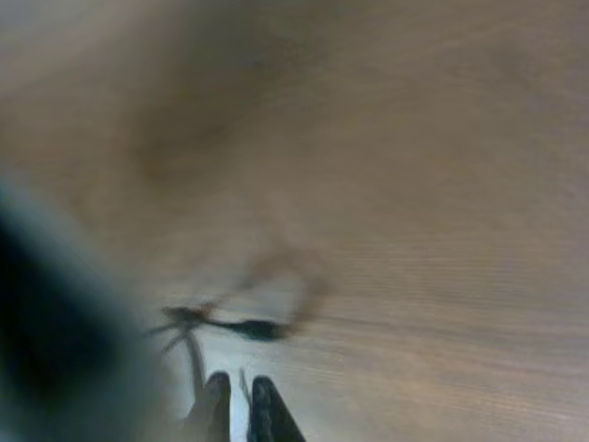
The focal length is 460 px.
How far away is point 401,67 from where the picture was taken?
27.9 centimetres

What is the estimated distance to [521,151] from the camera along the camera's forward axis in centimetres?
24.9

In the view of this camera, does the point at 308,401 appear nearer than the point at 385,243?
No

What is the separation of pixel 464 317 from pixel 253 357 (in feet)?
0.52

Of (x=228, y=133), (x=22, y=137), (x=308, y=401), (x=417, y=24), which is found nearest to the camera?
(x=417, y=24)

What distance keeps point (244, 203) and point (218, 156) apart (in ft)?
0.14

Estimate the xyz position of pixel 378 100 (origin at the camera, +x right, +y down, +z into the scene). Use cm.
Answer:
(5.0, -7.3, 28.7)

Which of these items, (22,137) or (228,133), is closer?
(228,133)

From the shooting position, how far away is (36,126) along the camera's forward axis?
501 mm

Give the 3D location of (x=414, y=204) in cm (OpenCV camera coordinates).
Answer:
(6.9, -0.9, 27.9)

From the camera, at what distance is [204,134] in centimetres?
36.4

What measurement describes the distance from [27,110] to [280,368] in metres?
0.42

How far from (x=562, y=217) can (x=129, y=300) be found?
354 mm

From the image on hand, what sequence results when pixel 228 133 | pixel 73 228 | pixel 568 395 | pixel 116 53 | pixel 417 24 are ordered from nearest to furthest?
pixel 568 395, pixel 417 24, pixel 228 133, pixel 116 53, pixel 73 228

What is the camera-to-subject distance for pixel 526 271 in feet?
0.82

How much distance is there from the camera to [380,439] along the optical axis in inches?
11.82

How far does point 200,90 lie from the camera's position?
0.36 metres

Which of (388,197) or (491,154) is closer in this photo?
(491,154)

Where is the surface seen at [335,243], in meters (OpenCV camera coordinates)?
(0.026, 0.015, 0.308)

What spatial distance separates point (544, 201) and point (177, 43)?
0.952 feet

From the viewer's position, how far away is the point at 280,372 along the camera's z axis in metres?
0.34

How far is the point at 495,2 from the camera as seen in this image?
251mm

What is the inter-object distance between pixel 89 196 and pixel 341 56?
0.968ft
